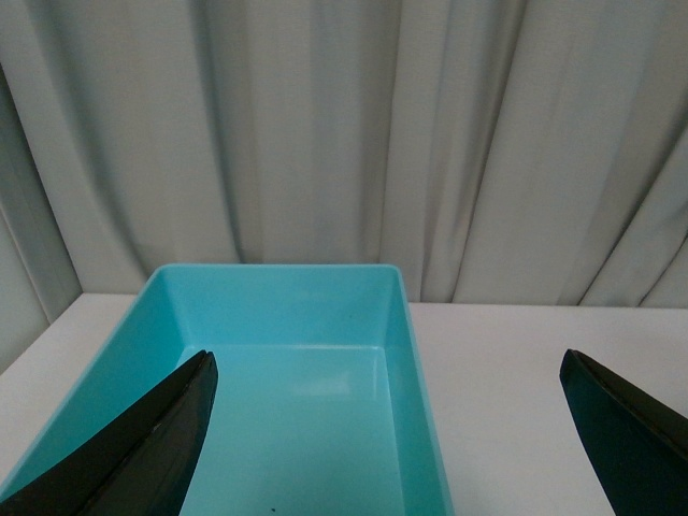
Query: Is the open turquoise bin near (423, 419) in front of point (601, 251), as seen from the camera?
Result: Yes
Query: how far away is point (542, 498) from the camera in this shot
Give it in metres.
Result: 0.329 metres
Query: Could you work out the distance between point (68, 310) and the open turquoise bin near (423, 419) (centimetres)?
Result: 47.5 centimetres
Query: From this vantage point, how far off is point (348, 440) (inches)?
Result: 14.5 inches
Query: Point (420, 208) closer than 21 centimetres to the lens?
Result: No
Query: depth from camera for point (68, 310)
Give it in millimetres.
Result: 530 millimetres
